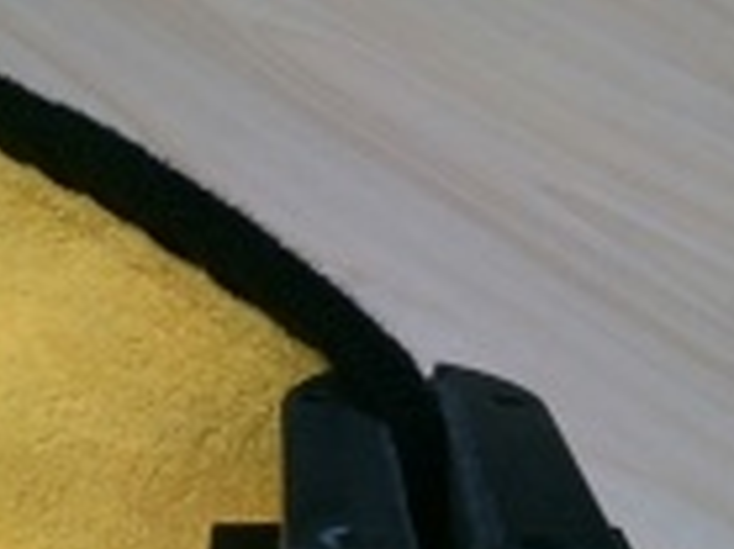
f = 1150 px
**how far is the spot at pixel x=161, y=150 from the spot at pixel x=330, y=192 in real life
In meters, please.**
roughly 0.045 meters

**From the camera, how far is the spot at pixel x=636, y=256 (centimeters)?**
roughly 26.7 centimeters

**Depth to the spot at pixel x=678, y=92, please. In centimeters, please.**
roughly 30.9 centimeters

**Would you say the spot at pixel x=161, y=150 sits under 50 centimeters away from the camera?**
yes

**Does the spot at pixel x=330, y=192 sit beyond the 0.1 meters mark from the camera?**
yes

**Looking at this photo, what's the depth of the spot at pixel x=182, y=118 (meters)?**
roughly 0.298 meters

